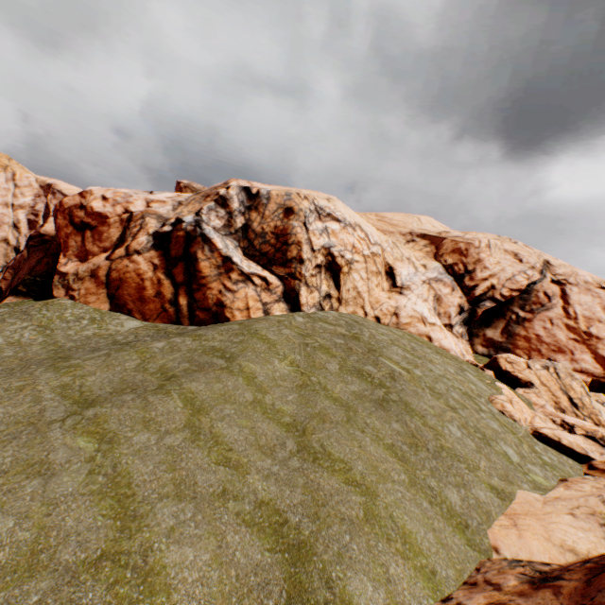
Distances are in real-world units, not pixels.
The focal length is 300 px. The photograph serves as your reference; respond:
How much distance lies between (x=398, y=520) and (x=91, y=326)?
2378cm

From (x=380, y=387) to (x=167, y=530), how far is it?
11.8 m

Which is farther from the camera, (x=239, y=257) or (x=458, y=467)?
(x=239, y=257)

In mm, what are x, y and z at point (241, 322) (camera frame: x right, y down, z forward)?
(-4371, 1457, 21688)

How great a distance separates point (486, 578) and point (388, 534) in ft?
9.23

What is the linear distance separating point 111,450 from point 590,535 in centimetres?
1604

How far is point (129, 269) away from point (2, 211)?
143 ft

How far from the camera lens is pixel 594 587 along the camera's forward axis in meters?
6.05

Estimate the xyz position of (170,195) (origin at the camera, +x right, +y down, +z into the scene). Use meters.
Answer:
(-13.45, -10.95, 30.86)

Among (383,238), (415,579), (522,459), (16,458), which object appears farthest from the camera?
(383,238)

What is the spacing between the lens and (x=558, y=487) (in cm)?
1349

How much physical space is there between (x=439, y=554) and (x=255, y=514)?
18.2ft

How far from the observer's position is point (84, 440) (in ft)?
32.2

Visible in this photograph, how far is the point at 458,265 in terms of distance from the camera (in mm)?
37062

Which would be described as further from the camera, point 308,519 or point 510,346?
point 510,346

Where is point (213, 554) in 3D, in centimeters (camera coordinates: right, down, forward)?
(-214, 602, 723)

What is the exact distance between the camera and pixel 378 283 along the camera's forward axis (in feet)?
102

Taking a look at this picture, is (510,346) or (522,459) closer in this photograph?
(522,459)

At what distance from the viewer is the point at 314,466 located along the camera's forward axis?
10.4m

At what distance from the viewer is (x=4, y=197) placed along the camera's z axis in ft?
165

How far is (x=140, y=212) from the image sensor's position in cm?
2723

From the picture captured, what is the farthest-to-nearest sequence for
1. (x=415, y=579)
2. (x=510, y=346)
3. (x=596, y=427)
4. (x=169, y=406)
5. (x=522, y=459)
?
(x=510, y=346)
(x=596, y=427)
(x=522, y=459)
(x=169, y=406)
(x=415, y=579)

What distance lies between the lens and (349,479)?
1005 centimetres
